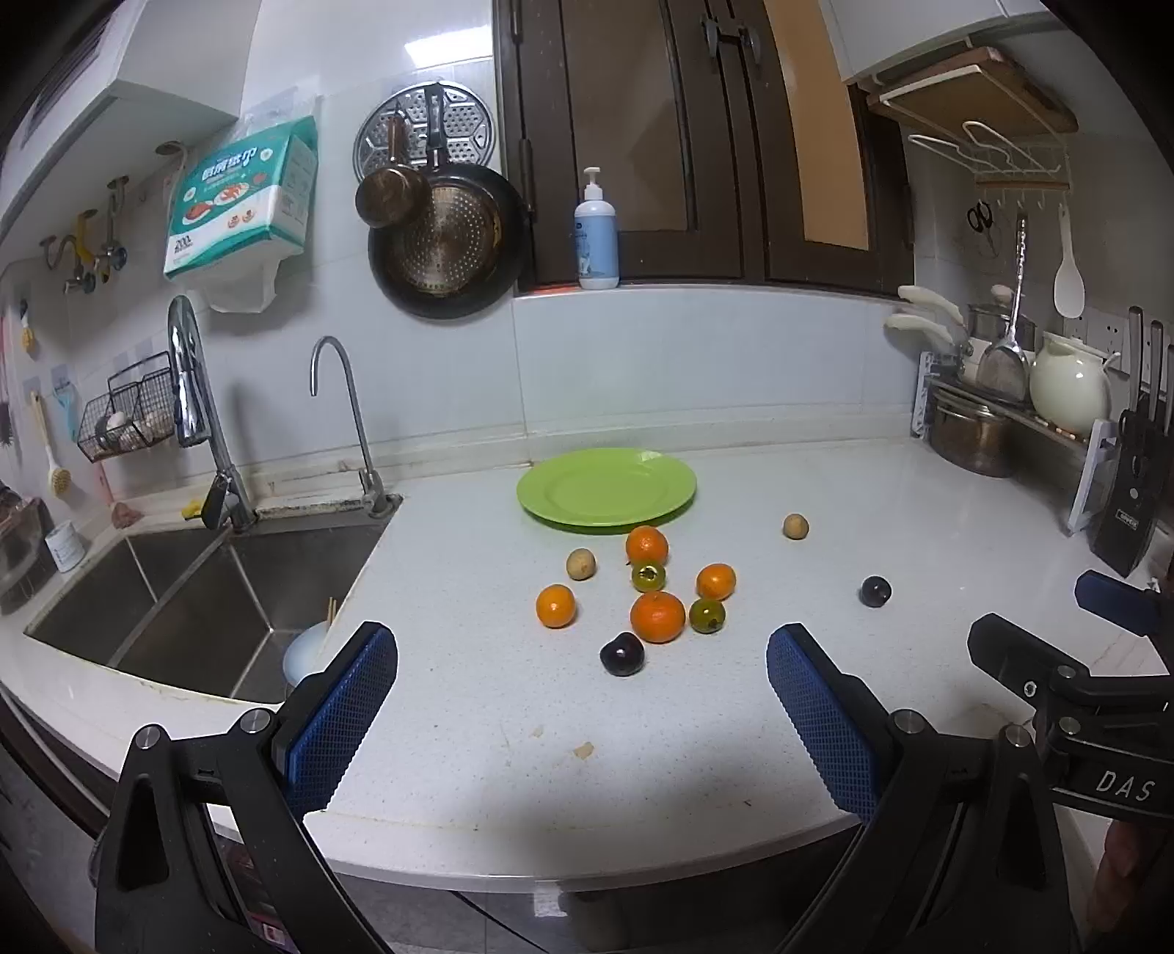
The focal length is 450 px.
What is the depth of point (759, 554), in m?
0.416
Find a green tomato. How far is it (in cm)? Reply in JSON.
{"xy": [646, 574], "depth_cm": 37.8}
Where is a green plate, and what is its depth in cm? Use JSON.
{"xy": [601, 488], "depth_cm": 56.8}
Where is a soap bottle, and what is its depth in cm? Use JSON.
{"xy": [596, 249], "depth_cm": 55.9}
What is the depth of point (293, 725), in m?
0.065
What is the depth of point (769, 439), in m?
0.677
